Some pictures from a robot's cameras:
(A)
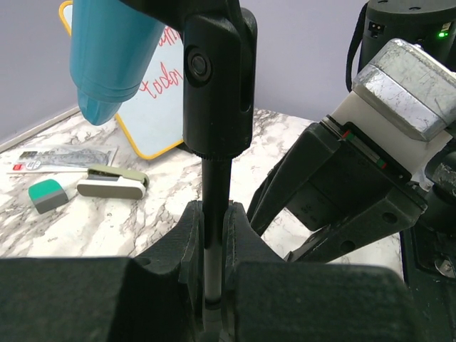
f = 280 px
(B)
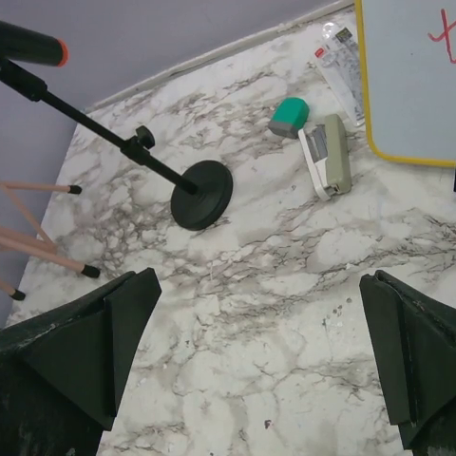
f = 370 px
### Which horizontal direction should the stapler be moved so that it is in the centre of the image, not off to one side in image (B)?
left

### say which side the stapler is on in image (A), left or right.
left

